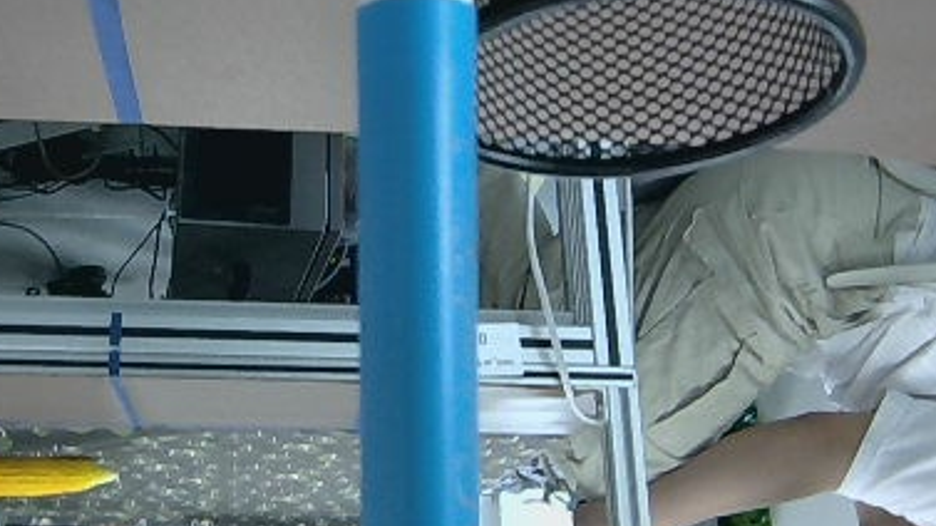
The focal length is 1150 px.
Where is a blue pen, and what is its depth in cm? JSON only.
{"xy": [420, 348], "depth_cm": 13.7}
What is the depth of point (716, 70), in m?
0.265
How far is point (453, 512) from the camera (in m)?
0.137
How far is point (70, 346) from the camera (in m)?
1.063
